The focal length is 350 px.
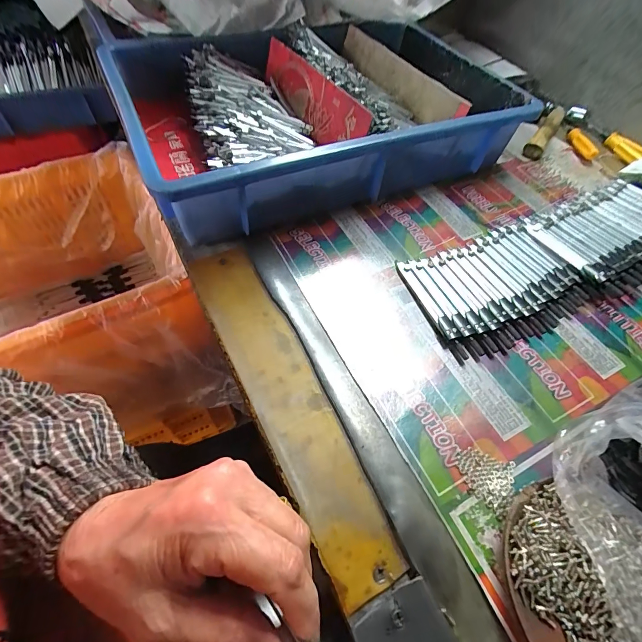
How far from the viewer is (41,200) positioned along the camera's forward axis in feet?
1.965

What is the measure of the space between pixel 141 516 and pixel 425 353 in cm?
22.4

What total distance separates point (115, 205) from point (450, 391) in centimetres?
68.4

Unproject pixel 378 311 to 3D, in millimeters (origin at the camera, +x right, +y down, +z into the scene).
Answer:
(51, -8, 308)

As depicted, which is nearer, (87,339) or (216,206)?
(216,206)

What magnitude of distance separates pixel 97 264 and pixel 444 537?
792 millimetres

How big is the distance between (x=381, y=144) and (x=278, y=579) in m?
0.335

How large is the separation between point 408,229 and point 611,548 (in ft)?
0.968

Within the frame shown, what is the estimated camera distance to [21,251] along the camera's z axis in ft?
2.050

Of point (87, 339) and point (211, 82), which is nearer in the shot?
point (211, 82)

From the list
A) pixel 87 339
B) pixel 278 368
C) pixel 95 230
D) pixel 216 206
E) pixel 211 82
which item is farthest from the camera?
pixel 95 230

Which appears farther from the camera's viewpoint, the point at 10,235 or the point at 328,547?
the point at 10,235

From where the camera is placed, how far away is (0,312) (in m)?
0.679

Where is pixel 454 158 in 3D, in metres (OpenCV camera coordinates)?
(0.151, -0.183, 0.393)

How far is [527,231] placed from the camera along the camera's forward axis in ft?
1.222

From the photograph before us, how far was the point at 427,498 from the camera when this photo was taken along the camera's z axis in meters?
0.223

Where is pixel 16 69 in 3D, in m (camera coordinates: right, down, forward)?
(-0.595, -0.491, 0.678)

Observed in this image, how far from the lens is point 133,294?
44.2 centimetres

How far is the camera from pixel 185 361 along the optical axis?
1.878ft

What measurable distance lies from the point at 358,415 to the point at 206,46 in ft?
1.456

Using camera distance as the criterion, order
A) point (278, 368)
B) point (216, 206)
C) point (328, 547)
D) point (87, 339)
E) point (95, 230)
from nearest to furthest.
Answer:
point (328, 547), point (278, 368), point (216, 206), point (87, 339), point (95, 230)

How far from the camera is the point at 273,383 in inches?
10.43

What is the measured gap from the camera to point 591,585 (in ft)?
0.607
